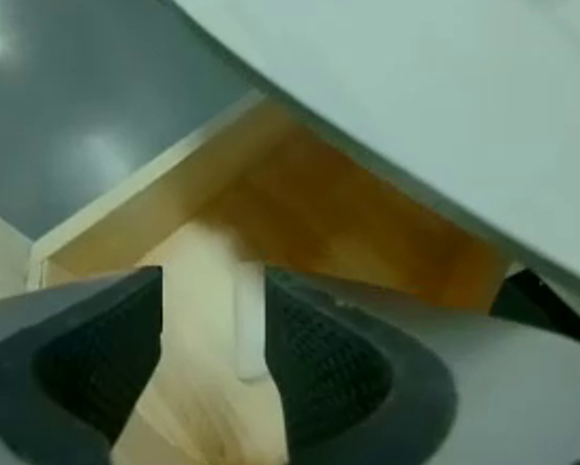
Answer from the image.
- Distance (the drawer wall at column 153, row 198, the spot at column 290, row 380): 161 mm
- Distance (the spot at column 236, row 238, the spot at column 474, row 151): 247 mm
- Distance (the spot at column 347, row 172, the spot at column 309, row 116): 265 mm
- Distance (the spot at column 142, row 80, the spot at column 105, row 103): 169 mm
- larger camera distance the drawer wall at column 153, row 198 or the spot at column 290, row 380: the drawer wall at column 153, row 198
